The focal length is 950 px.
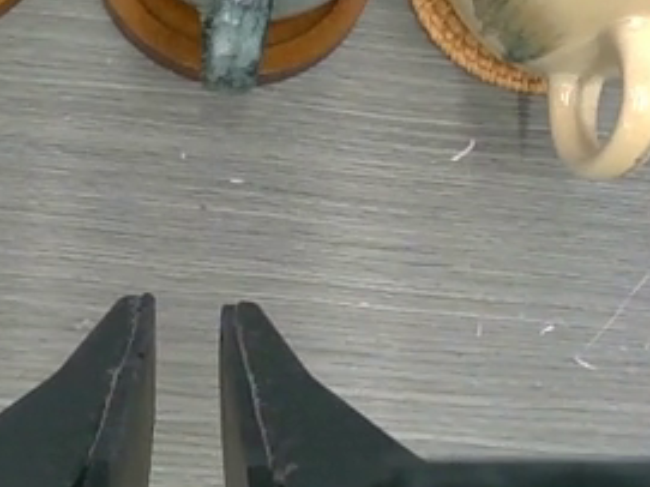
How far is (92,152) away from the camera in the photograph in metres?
0.338

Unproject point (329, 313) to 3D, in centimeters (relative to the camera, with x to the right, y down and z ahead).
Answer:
(0.1, 2.5, 34.5)

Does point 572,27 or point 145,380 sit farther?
point 572,27

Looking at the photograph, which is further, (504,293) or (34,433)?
(504,293)

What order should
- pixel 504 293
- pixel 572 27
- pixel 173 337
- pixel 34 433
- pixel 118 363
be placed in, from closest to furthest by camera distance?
pixel 34 433 → pixel 118 363 → pixel 572 27 → pixel 173 337 → pixel 504 293

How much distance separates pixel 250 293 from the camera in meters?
0.340

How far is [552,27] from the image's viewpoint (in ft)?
1.004

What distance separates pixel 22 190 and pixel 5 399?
0.244ft

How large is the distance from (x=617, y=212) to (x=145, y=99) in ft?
0.605

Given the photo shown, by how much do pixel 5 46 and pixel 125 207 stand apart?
3.02 inches

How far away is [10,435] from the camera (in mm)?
88

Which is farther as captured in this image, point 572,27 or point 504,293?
point 504,293

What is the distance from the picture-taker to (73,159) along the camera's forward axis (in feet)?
1.103

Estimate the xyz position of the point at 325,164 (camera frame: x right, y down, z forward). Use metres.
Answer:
(-0.001, -0.030, 0.355)

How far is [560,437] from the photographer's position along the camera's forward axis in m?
0.353

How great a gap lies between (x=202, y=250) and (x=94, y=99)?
0.229 feet

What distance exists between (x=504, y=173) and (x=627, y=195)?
0.159ft

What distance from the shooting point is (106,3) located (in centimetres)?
34.5

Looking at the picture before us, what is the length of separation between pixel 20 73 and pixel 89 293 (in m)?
0.087

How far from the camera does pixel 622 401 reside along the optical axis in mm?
360

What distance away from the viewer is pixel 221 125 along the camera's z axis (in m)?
0.350

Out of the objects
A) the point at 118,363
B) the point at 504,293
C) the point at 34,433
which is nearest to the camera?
the point at 34,433

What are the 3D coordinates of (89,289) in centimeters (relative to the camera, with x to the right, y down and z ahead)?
(-8.4, 1.6, 32.9)
